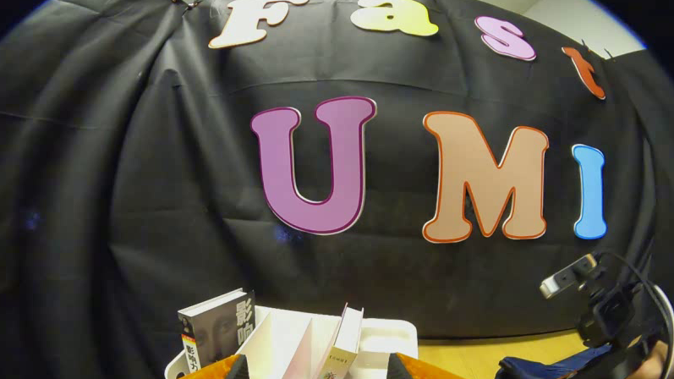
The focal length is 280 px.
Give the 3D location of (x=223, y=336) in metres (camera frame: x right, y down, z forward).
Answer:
(-0.170, 0.244, 0.321)

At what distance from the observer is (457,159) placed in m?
0.539

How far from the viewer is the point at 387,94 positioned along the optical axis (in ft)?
1.911

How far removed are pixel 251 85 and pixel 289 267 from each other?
0.536 metres

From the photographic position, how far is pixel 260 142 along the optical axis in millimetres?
607

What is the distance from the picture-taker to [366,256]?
22.87 inches

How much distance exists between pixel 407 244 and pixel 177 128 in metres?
0.641

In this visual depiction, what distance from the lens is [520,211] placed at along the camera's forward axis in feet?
1.760

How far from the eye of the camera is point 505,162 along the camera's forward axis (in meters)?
0.541

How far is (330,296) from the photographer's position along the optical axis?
0.606m

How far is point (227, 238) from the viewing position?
25.02 inches

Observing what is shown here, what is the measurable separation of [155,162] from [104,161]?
0.439 feet

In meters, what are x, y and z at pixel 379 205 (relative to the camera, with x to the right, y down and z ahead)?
(0.091, 0.038, 0.573)

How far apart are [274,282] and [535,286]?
0.706 meters
